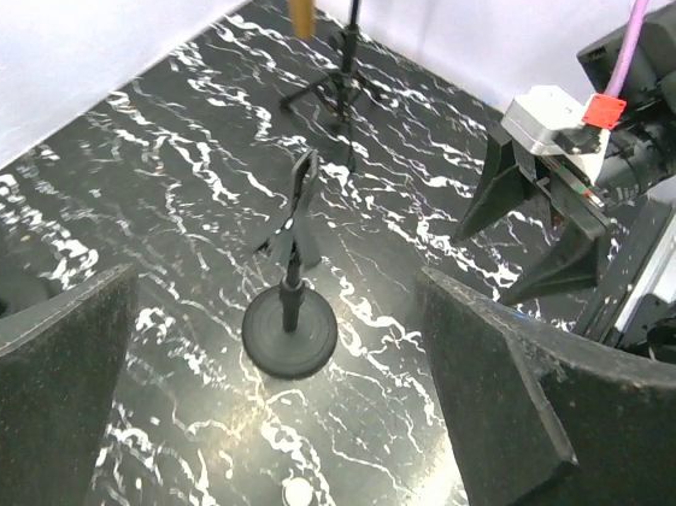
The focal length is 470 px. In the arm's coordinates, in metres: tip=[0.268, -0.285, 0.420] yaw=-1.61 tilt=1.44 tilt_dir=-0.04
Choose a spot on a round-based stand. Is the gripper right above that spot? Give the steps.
Round-based stand: at (288, 331)
Spot straight below the gripper: (267, 446)
Error right in the picture ≈ 0.022 m
Error up in the picture ≈ 0.115 m
Picture right, in the arm's axes = (cos(yaw), sin(yaw)) = (cos(-1.61), sin(-1.61)) = (-0.039, -0.999)
Picture up, in the arm's axes = (-sin(yaw), cos(yaw)) = (0.999, -0.039)
Move = error right * picture right + error up * picture up = 0.022 * (-0.039, -0.999) + 0.115 * (0.999, -0.039) = (0.114, -0.026) m
Target = tip + move = (0.268, -0.285) + (0.114, -0.026) = (0.382, -0.311) m
Length of the move = sqrt(0.114^2 + (-0.026)^2) = 0.117 m
Lined up (within 0.02 m)? 0.117 >= 0.02, so no
